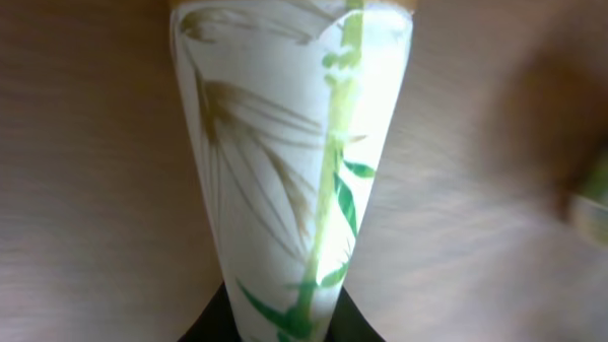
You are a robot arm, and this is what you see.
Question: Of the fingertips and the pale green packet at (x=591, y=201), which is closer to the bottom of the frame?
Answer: the fingertips

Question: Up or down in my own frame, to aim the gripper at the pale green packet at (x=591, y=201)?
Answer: down

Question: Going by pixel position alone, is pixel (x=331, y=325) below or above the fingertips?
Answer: below

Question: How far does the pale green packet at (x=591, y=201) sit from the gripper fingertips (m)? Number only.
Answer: 0.174

